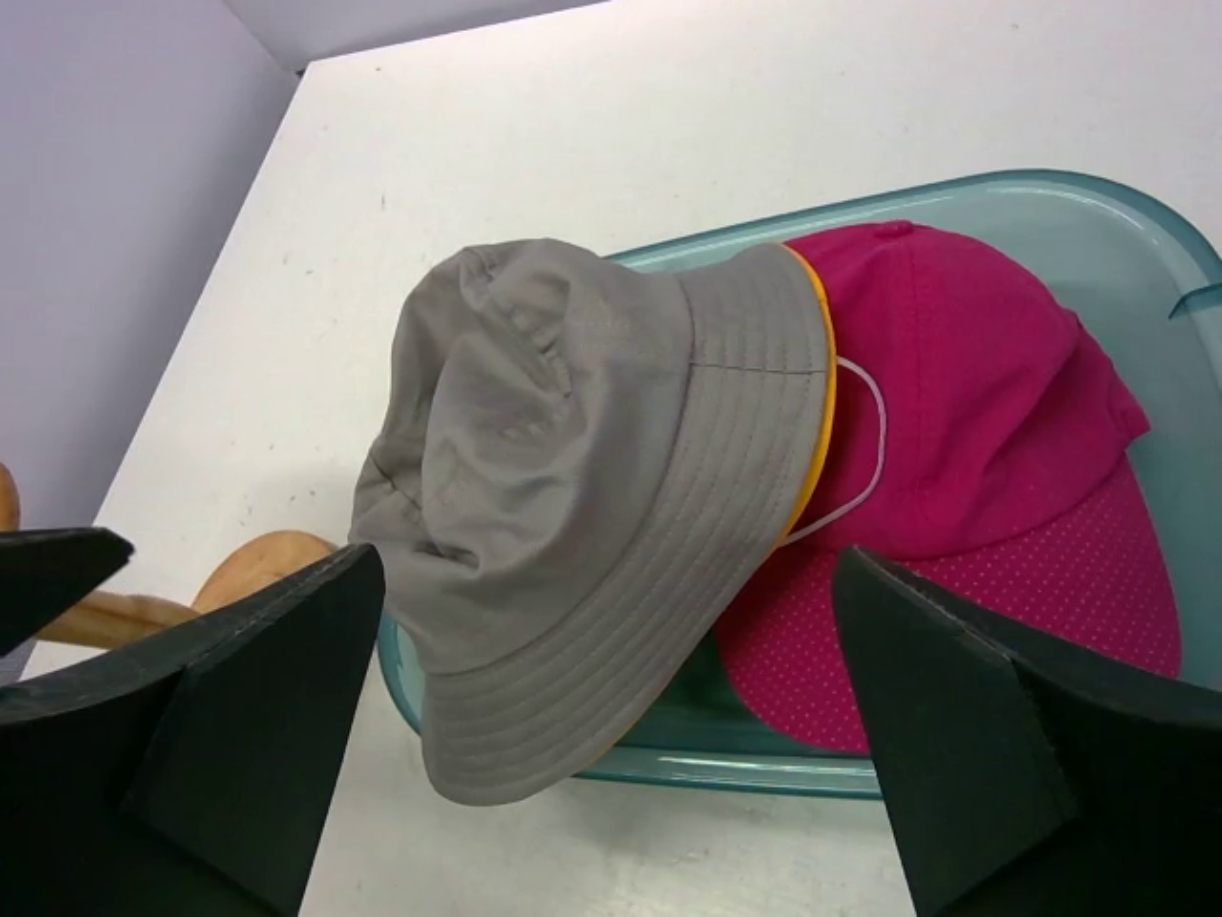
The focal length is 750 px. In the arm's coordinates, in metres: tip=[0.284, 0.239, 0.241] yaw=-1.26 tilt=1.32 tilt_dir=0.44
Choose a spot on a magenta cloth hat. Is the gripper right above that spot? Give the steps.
Magenta cloth hat: pixel (1007, 495)
Spot straight below the gripper: (785, 662)
Error right in the image ~ 0.085 m
Error up in the image ~ 0.052 m
Image right, in the arm's axes = (cos(yaw), sin(yaw)) = (cos(-1.26), sin(-1.26)) = (0.306, -0.952)
Image up, in the arm's axes = (-sin(yaw), cos(yaw)) = (0.952, 0.306)
Move = error right * image right + error up * image up = 0.085 * (0.306, -0.952) + 0.052 * (0.952, 0.306) = (0.076, -0.065) m
Goal = tip + move = (0.284, 0.239) + (0.076, -0.065) = (0.360, 0.174) m
Length of the move = sqrt(0.076**2 + (-0.065)**2) = 0.100 m
Lined up (within 0.02 m)? 0.100 >= 0.02, so no
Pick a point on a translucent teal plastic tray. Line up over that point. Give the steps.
Translucent teal plastic tray: pixel (1117, 256)
Spot straight below the gripper: (785, 662)
Error right in the image ~ 0.143 m
Error up in the image ~ 0.145 m
Image right, in the arm's axes = (cos(yaw), sin(yaw)) = (cos(-1.26), sin(-1.26)) = (0.306, -0.952)
Image up, in the arm's axes = (-sin(yaw), cos(yaw)) = (0.952, 0.306)
Move = error right * image right + error up * image up = 0.143 * (0.306, -0.952) + 0.145 * (0.952, 0.306) = (0.182, -0.092) m
Goal = tip + move = (0.284, 0.239) + (0.182, -0.092) = (0.466, 0.147) m
Length of the move = sqrt(0.182**2 + (-0.092)**2) = 0.204 m
Lined up to begin with (within 0.02 m)? 0.204 >= 0.02, so no
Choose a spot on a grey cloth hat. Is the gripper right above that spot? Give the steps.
Grey cloth hat: pixel (587, 463)
Spot straight below the gripper: (785, 662)
Error right in the image ~ -0.035 m
Error up in the image ~ 0.051 m
Image right, in the arm's axes = (cos(yaw), sin(yaw)) = (cos(-1.26), sin(-1.26)) = (0.306, -0.952)
Image up, in the arm's axes = (-sin(yaw), cos(yaw)) = (0.952, 0.306)
Move = error right * image right + error up * image up = -0.035 * (0.306, -0.952) + 0.051 * (0.952, 0.306) = (0.038, 0.049) m
Goal = tip + move = (0.284, 0.239) + (0.038, 0.049) = (0.322, 0.288) m
Length of the move = sqrt(0.038**2 + 0.049**2) = 0.062 m
Lined up (within 0.02 m)? 0.062 >= 0.02, so no
